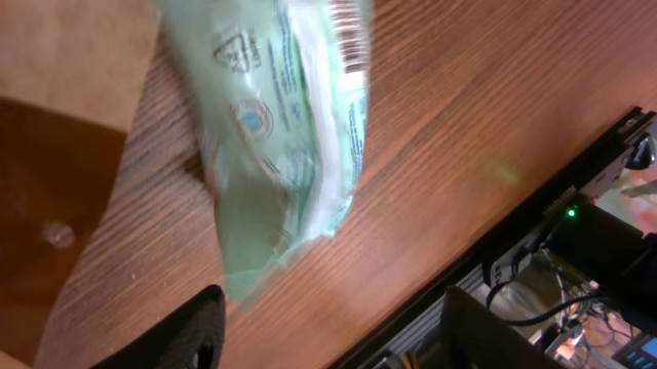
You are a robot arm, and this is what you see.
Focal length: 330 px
From the lens, pixel (309, 121) is about 11 cm away.
In terms of distance to the camera, between pixel (271, 157) and pixel (377, 233) the larger belongs to pixel (377, 233).
The distance separating pixel (533, 263) and pixel (512, 224) is roughly 6 cm.
Taking depth into account, pixel (309, 121) and pixel (271, 157) are 2 cm apart.
The real-world distance between pixel (207, 244) and pixel (377, 233) is approximately 12 cm.
The camera's distance to pixel (207, 244) comes out to 16 cm.
From the lens, pixel (512, 224) is about 34 cm away.
Pixel (9, 69) lies at roughly 9 cm from the camera.
